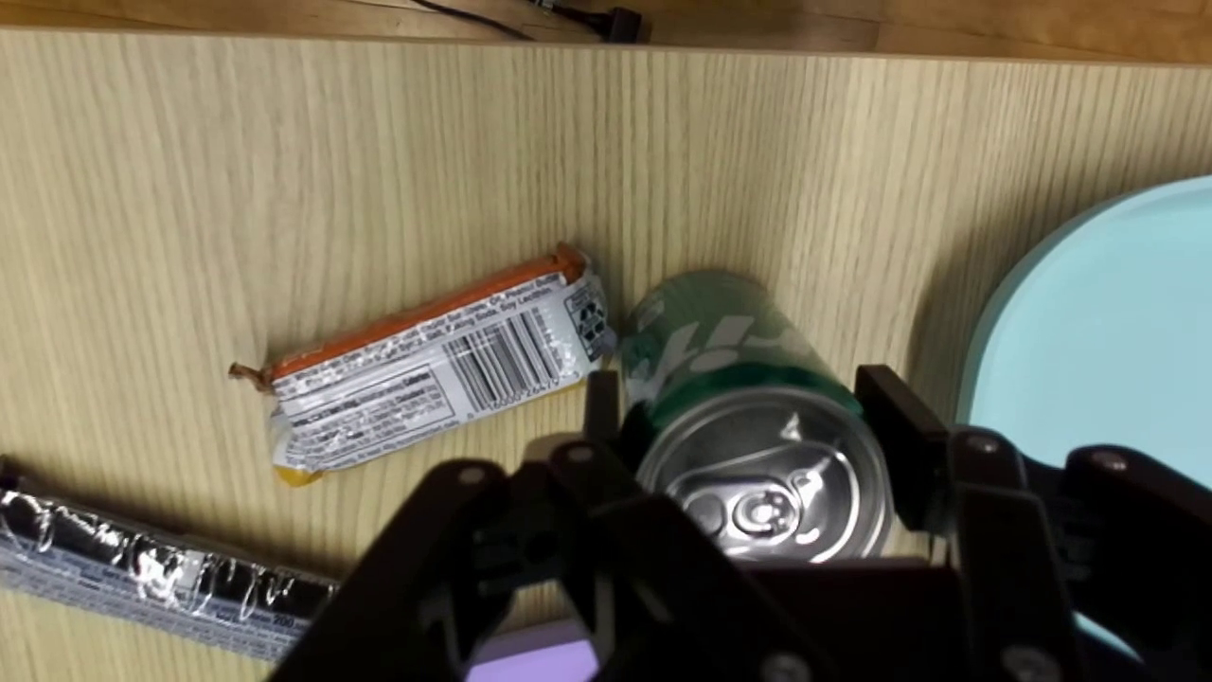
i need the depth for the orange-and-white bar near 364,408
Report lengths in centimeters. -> 21.5 cm
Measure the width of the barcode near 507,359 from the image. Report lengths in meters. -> 0.031 m
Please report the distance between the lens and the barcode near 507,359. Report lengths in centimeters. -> 21.0 cm
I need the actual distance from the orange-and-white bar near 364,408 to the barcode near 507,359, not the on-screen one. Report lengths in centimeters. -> 4.8 cm
